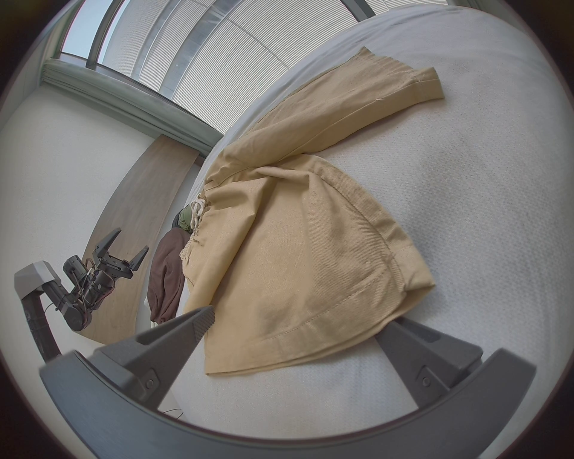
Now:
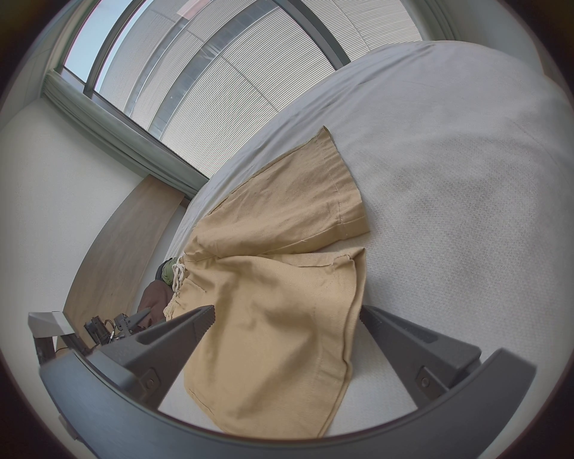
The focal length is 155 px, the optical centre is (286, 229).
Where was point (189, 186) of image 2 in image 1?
[204, 143]
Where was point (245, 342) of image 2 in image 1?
[296, 241]
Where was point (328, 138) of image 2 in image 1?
[371, 54]
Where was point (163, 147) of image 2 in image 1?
[176, 105]
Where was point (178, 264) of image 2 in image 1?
[197, 199]
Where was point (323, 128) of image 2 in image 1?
[363, 48]
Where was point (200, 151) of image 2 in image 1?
[214, 106]
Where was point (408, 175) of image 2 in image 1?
[463, 66]
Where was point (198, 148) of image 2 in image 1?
[213, 103]
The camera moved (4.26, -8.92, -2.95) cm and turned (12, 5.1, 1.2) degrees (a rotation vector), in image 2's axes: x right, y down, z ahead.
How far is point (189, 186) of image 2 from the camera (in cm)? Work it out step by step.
Match in image 1: (204, 143)
Lens distortion: too large to triangulate
Estimated depth: about 119.5 cm
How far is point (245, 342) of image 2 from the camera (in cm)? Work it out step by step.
Match in image 1: (296, 241)
Lens distortion: too large to triangulate
Estimated depth: about 14.3 cm
